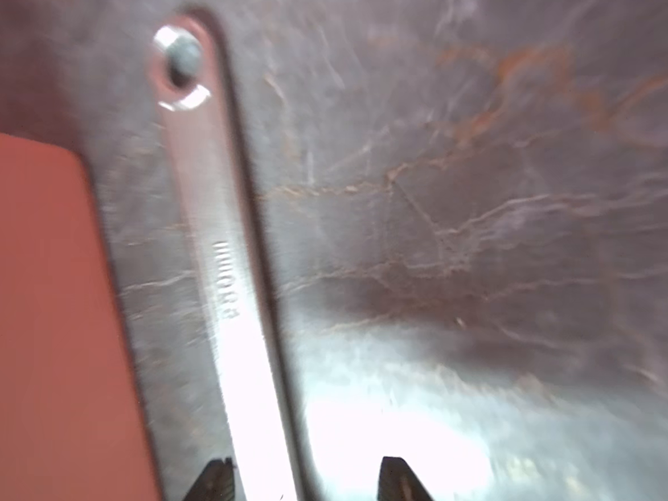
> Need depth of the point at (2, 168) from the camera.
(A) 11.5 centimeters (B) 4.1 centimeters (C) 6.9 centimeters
(A) 11.5 centimeters
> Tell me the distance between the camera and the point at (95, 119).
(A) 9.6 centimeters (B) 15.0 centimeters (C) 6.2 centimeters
(B) 15.0 centimeters
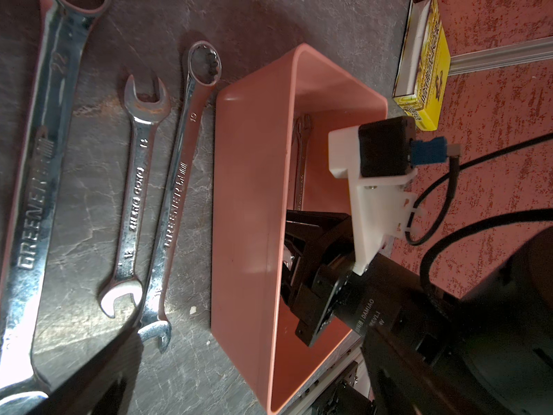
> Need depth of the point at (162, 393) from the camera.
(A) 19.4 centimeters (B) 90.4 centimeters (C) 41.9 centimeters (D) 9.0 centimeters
(A) 19.4 centimeters
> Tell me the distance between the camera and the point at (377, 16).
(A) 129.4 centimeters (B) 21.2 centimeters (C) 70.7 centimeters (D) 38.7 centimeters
(D) 38.7 centimeters
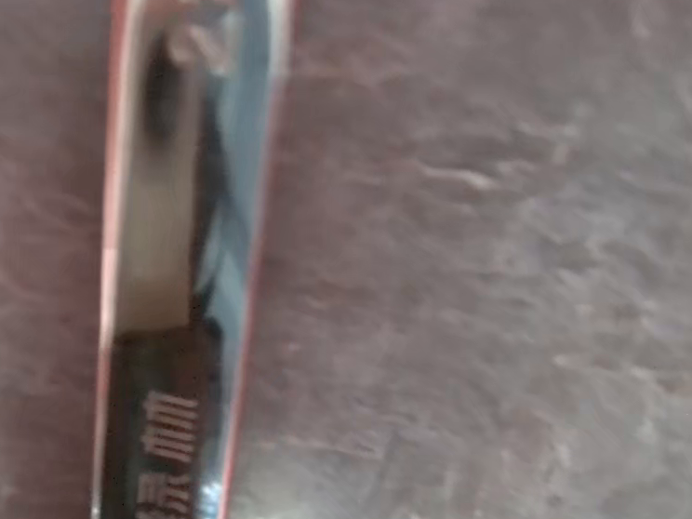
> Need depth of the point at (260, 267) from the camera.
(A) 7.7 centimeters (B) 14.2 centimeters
(A) 7.7 centimeters
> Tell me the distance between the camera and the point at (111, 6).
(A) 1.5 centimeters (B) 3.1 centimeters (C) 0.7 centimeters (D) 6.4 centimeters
(D) 6.4 centimeters
